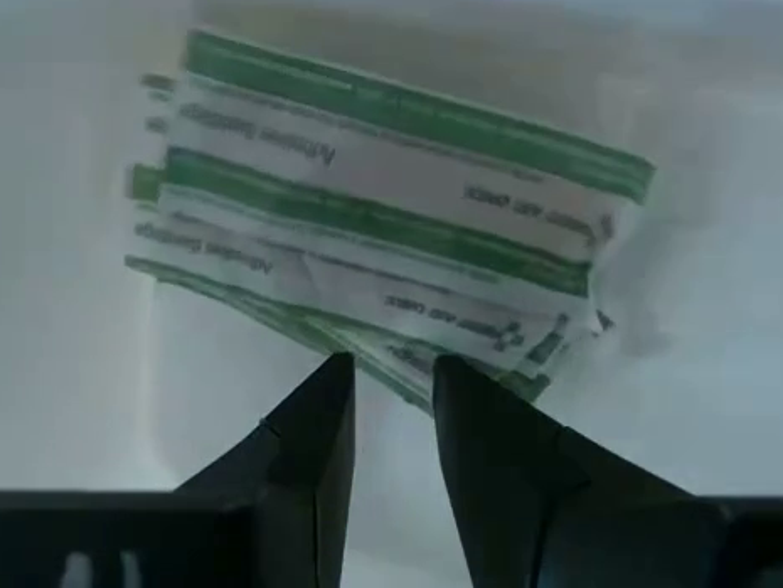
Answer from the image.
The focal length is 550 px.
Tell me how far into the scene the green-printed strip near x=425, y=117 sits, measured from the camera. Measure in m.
It's roughly 0.108 m from the lens.
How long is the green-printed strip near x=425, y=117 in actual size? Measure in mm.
Roughly 96 mm at its longest.
